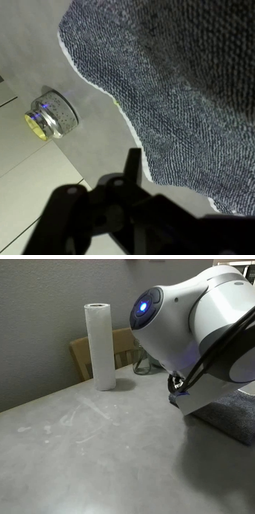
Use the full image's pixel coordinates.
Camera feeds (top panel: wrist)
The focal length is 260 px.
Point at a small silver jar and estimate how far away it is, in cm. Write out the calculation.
Location: (54, 113)
Endpoints: (37, 98), (64, 135)
Apparent size = sqrt((64 - 37)^2 + (135 - 98)^2) = 46 px
Physical size: about 7.8 cm
Distance from the camera = focal length * physical size / apparent size = 260 * 7.8 / 46 = 44.1 cm
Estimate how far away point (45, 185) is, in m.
1.876
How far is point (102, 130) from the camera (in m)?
0.440
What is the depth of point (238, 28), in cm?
15.1
